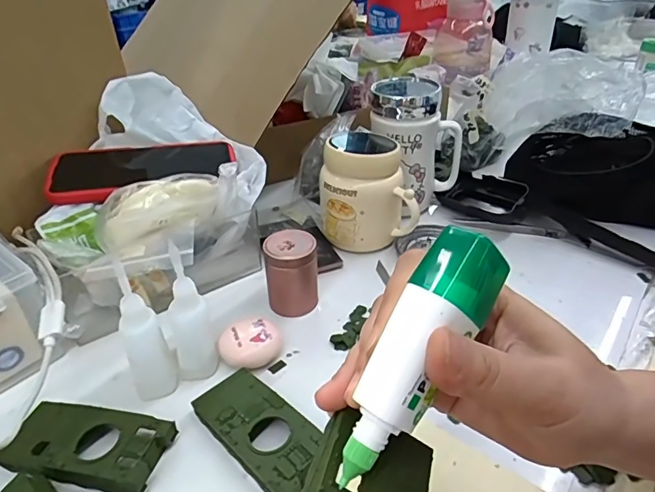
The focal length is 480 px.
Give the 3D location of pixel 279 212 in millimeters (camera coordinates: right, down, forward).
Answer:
(-56, -40, 577)

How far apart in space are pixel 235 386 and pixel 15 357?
168 millimetres

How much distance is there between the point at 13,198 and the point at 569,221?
0.559 m

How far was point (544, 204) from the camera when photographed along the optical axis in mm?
528

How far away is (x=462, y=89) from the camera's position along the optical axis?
71.4 centimetres

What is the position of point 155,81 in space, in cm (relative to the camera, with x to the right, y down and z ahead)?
(-18.5, -17.7, 53.2)

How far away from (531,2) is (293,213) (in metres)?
0.829

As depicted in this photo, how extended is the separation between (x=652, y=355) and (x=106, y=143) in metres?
0.545

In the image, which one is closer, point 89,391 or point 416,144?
point 89,391

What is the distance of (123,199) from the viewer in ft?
1.331

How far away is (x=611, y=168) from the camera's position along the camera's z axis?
482 millimetres

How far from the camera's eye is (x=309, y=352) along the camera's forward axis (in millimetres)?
395

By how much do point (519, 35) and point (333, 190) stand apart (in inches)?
35.73

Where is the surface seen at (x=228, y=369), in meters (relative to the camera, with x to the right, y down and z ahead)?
(-0.075, 0.095, 0.376)

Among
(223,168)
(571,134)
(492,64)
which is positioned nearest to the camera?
(223,168)

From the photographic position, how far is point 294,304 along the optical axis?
1.417ft

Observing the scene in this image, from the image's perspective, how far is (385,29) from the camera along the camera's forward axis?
1.040 metres

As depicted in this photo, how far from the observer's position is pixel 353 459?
17.0cm

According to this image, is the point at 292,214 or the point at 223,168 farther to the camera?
the point at 292,214

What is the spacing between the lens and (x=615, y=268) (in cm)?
47.5

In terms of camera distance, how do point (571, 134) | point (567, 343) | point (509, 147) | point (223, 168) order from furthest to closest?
1. point (509, 147)
2. point (571, 134)
3. point (223, 168)
4. point (567, 343)

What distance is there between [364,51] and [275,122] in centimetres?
42.2

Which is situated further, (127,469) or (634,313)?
(634,313)
